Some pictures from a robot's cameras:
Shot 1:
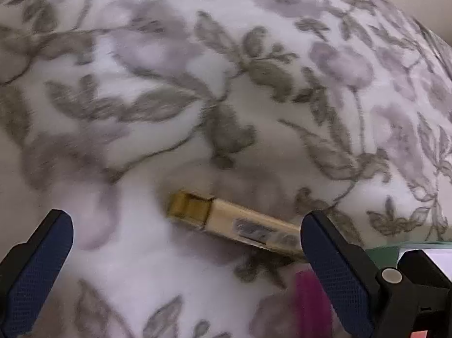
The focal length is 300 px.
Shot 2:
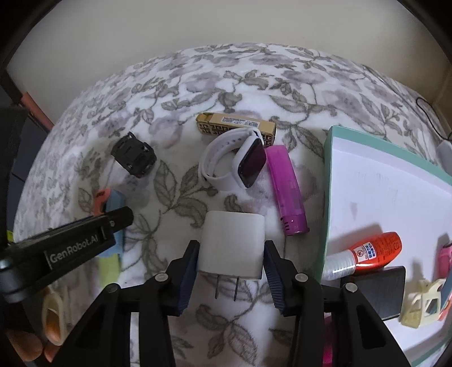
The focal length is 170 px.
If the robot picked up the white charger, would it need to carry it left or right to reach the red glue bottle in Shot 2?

right

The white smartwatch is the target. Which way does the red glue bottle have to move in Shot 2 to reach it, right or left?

left

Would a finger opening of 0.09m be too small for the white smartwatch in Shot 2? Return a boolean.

false

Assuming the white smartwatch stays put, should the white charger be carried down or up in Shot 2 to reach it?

up

